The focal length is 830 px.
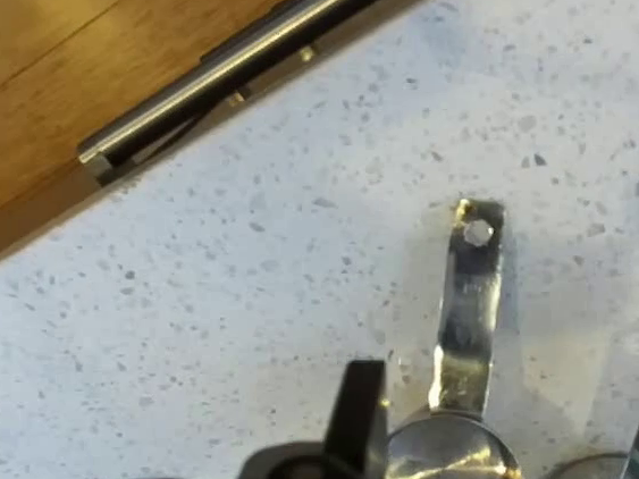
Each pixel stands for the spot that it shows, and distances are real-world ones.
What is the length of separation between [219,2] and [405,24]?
106.8cm

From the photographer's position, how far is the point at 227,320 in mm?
300

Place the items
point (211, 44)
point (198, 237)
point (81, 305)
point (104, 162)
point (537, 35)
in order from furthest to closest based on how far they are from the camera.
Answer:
point (211, 44) → point (104, 162) → point (81, 305) → point (198, 237) → point (537, 35)

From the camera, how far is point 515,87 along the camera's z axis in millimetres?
245

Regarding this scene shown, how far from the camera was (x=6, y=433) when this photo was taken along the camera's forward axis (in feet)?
1.126

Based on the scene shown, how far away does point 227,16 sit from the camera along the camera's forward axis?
127.0cm

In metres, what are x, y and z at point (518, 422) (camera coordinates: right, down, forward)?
(0.072, 0.067, 0.294)

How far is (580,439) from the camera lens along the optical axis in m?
0.293

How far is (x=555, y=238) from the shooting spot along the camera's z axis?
0.262 metres

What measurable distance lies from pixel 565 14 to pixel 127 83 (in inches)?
46.56

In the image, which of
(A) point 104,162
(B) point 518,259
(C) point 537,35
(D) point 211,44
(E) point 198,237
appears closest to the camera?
(C) point 537,35

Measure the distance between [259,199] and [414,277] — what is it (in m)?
0.057

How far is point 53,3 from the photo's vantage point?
1.313 meters

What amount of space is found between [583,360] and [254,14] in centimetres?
106.3

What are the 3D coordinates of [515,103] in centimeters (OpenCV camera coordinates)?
(5.9, -4.1, 24.7)

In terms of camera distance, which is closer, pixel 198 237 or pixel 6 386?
pixel 198 237

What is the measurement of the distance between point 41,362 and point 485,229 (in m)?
0.173

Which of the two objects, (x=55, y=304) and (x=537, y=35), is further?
(x=55, y=304)

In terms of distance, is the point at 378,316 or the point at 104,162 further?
the point at 104,162

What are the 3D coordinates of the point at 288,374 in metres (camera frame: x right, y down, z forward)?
(-0.011, 0.049, 0.306)

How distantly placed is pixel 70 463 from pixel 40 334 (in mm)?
60

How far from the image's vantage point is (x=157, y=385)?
31.9 cm

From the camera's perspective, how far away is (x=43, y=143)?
4.674 ft
